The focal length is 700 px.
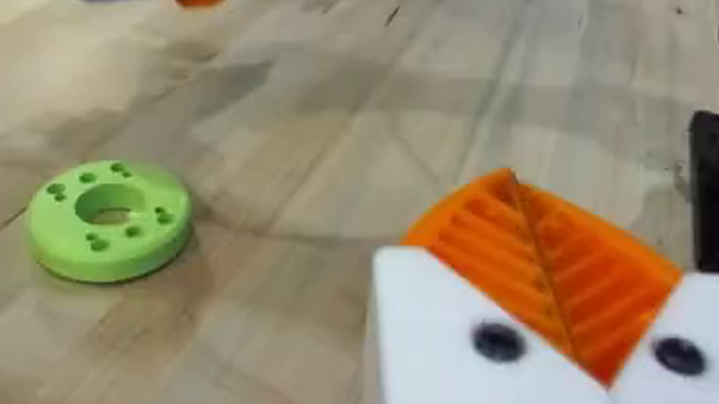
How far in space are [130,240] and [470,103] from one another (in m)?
0.301

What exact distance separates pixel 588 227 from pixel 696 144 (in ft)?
1.432

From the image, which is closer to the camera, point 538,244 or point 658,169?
point 538,244

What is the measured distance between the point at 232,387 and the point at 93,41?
14.49 inches

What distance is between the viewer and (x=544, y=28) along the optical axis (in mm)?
695

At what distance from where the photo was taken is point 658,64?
65.9cm

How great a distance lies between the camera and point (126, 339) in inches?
13.69

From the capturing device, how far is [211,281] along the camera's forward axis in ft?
1.260

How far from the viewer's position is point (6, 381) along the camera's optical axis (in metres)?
0.321

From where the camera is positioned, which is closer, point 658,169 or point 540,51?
point 658,169

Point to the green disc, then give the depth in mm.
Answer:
[107,217], 407 mm

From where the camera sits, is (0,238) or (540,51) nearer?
(0,238)

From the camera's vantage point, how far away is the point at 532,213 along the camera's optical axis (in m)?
0.158

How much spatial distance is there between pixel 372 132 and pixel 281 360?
21.6cm

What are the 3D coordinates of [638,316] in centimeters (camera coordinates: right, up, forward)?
(5.1, -2.1, 13.2)

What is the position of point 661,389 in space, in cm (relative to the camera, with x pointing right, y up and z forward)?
(4.5, -2.8, 10.8)

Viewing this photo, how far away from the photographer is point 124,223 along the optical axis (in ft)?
1.327

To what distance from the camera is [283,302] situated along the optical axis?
377mm
